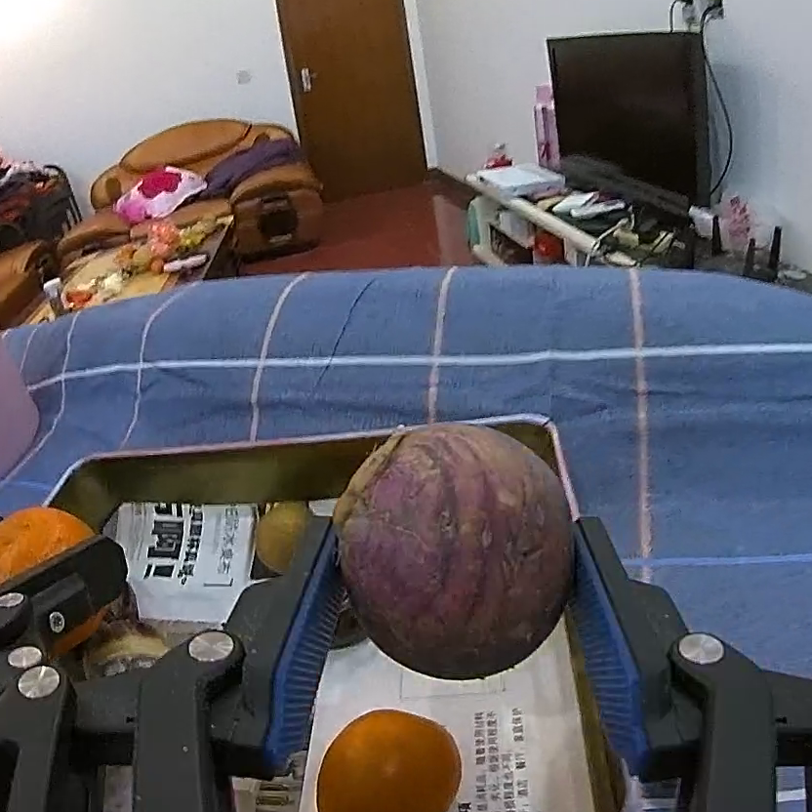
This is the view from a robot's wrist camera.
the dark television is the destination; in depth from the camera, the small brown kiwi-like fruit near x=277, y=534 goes farther
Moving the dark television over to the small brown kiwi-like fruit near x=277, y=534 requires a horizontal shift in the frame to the left.
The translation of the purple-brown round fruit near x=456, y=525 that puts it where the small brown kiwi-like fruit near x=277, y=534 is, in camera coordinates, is 0.064 m to the left, 0.033 m down and 0.113 m forward.
